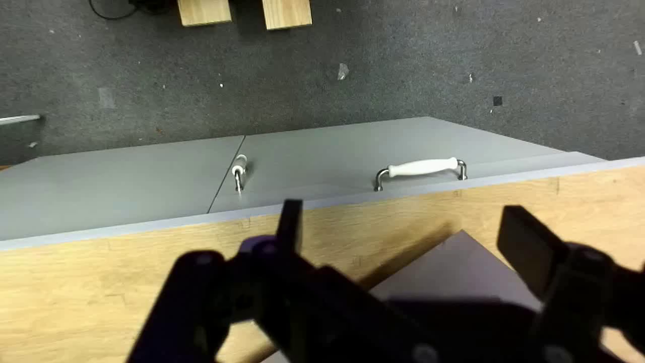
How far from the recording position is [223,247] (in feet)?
1.408
